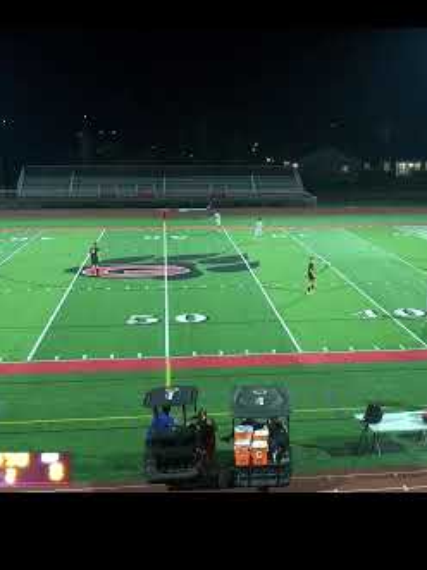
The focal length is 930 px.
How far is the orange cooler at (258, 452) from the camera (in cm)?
1151.6
